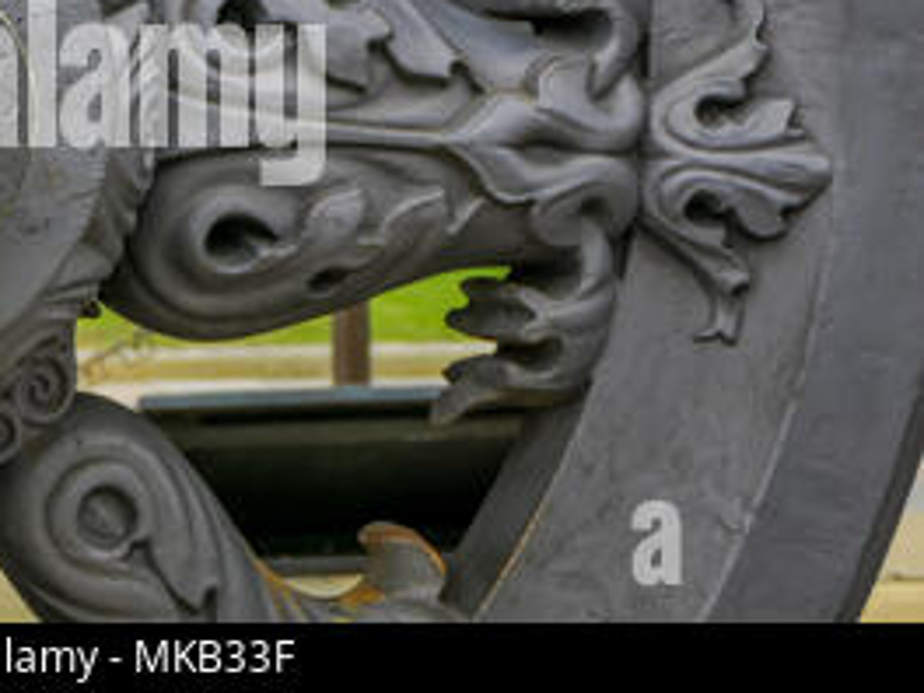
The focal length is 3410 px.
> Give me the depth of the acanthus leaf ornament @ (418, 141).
The z-distance from the camera to the acanthus leaf ornament @ (418, 141) is 2.76 m.
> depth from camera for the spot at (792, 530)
Relative to the camera, the spot at (792, 530) sits at a depth of 2.82 m.
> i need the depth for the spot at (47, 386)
The distance between the camera and the spot at (47, 386) comes out to 2.71 m.
